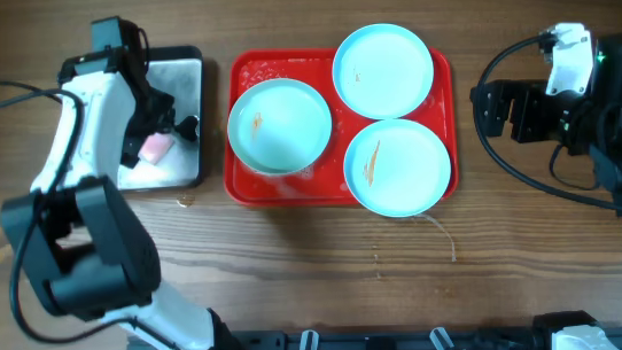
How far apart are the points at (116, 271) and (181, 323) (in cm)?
16.9
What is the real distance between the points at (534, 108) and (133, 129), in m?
0.532
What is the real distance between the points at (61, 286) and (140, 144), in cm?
33.5
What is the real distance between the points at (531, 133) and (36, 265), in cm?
50.8
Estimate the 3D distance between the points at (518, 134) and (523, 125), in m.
0.012
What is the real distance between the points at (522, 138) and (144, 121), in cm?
49.9
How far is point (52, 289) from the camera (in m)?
0.459
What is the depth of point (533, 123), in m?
0.588
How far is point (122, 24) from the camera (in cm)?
68.8
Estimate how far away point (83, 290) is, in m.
0.462
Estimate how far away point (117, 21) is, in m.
0.672
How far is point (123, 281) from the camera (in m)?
0.464
